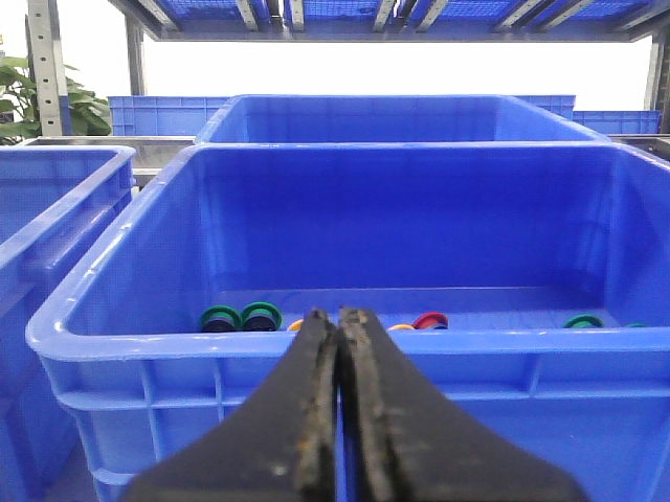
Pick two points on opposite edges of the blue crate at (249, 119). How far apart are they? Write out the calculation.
Physical size ≈ 43.3 cm
Edge pixels: (210, 119), (565, 119)
Apparent size = 565 - 210 = 355 px
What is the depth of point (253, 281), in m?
0.543
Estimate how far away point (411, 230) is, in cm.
52.7
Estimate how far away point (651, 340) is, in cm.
21.2
